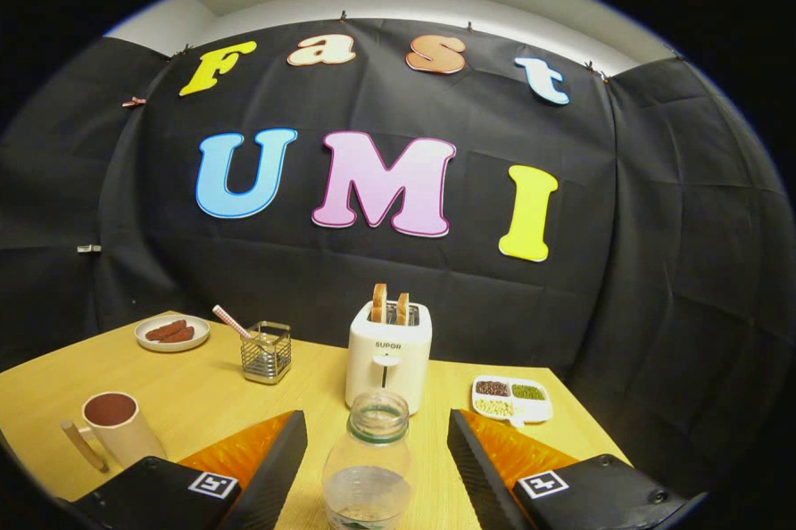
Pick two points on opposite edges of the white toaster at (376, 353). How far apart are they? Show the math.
Actual size ≈ 11.5 cm
Endpoints: (348, 350), (428, 360)
Size in the image = √((428 - 348)² + (360 - 350)²) = 81 px
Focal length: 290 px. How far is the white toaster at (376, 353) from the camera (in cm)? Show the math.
Distance from the camera = focal length × actual size / size in the image = 290 × 11.5 / 81 = 41.2 cm
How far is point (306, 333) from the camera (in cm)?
78.2
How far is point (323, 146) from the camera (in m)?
0.68
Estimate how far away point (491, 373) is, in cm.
60.3
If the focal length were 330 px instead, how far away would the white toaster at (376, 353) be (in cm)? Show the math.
Distance from the camera = focal length × actual size / size in the image = 330 × 11.5 / 81 = 46.9 cm
